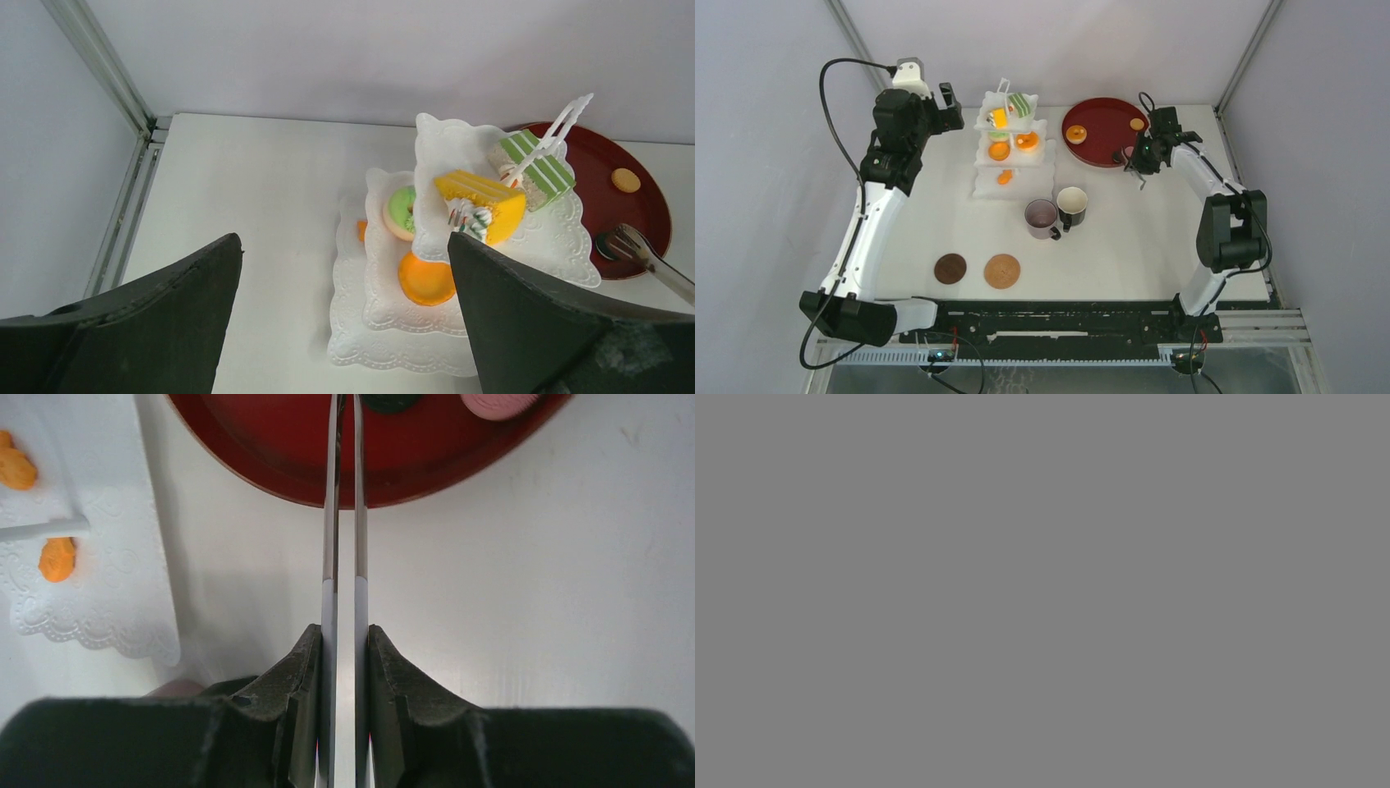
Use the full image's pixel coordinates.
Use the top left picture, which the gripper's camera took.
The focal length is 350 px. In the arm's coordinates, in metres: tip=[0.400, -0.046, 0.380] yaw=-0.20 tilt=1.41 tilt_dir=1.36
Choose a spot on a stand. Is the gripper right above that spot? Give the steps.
Stand: at (344, 247)
Spot straight below the gripper: (324, 351)
Offset right in the image ≈ 0.025 m
Offset up in the image ≈ 0.145 m
Image right, in the arm's axes = (cos(yaw), sin(yaw)) = (cos(-0.20), sin(-0.20)) = (0.980, -0.199)
Image up, in the arm's axes = (-sin(yaw), cos(yaw)) = (0.199, 0.980)
Move = offset right × image right + offset up × image up = 0.025 × (0.980, -0.199) + 0.145 × (0.199, 0.980) = (0.053, 0.137) m
New position = tip + move = (0.400, -0.046) + (0.053, 0.137) = (0.453, 0.091) m
Length of the move = √(0.053² + 0.137²) = 0.147 m
Lined up (within 0.02 m)? 0.147 ≥ 0.02, so no
